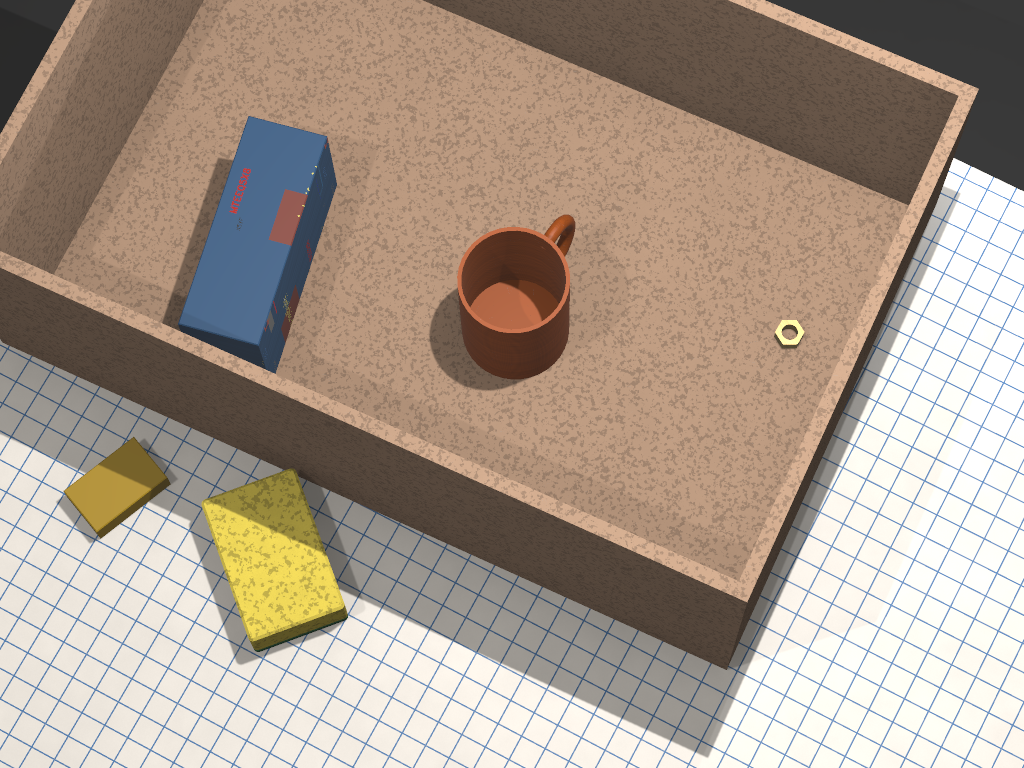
**Question:** What's the depth of the nut @ column 792, row 326 in this frame? [m]
**Answer:** 2.05 m.

**Question:** What's the depth of the box @ column 117, row 487 in this frame? [m]
**Answer:** 2.01 m.

**Question:** What's the depth of the sponge @ column 274, row 560 in this frame? [m]
**Answer:** 1.97 m.

**Question:** What's the depth of pixel column 759, row 220 in this frame? [m]
**Answer:** 2.09 m.

**Question:** What's the depth of pixel column 86, row 264 in this frame? [m]
**Answer:** 2.08 m.

